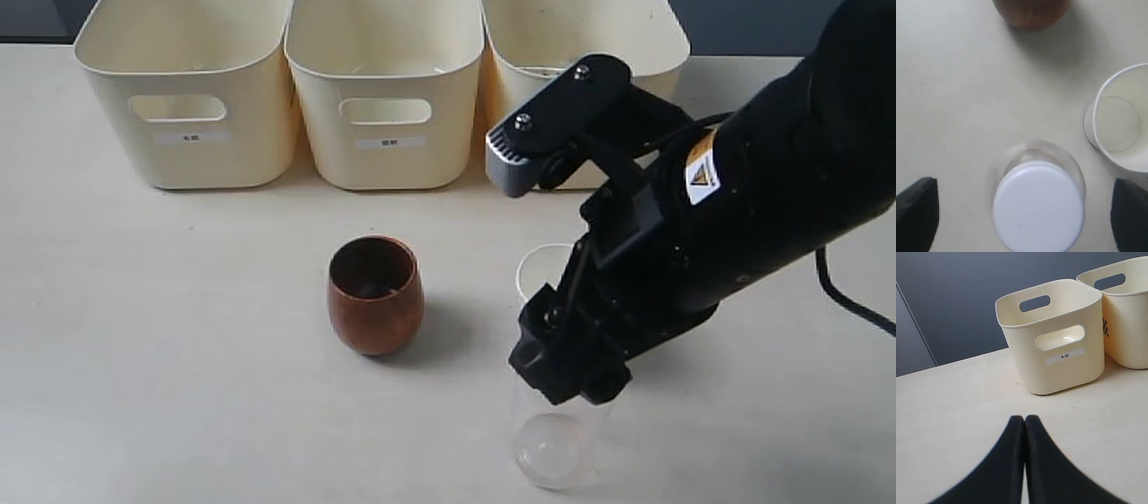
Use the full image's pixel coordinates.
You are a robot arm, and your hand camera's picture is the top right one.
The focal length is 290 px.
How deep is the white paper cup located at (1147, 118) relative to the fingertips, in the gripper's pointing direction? Approx. 5.7in.
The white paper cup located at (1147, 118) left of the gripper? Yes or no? No
